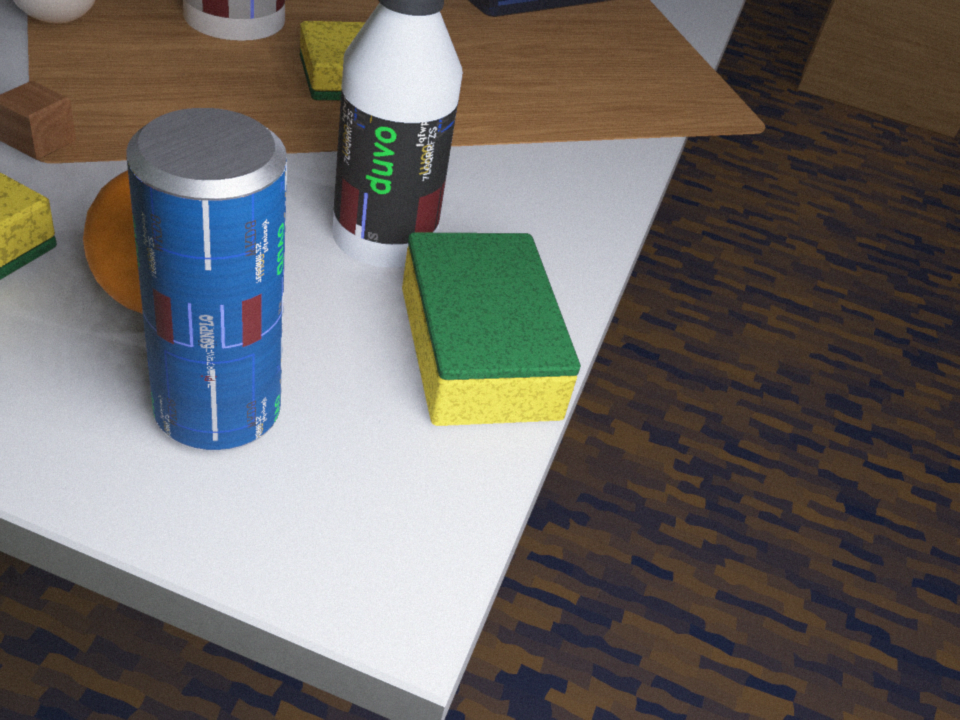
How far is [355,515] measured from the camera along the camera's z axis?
401 millimetres

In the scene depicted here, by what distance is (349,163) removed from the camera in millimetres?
484

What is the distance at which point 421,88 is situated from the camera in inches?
17.69

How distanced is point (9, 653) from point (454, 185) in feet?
2.514

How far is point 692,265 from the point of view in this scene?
1706 mm

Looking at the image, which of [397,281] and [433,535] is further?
[397,281]

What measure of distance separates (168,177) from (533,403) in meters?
0.190

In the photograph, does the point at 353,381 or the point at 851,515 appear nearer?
the point at 353,381

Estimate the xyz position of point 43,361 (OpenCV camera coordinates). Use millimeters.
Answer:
(-190, 1, 434)

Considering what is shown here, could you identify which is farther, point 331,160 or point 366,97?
point 331,160

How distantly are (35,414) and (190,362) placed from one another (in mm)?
88

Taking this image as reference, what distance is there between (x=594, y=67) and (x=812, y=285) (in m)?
1.122

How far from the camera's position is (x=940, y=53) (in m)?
2.100

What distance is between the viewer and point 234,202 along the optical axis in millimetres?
327

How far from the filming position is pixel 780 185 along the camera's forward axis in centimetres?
194.3

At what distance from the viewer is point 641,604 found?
3.912 ft

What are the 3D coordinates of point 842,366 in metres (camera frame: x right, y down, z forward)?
(0.573, 0.010, 1.573)
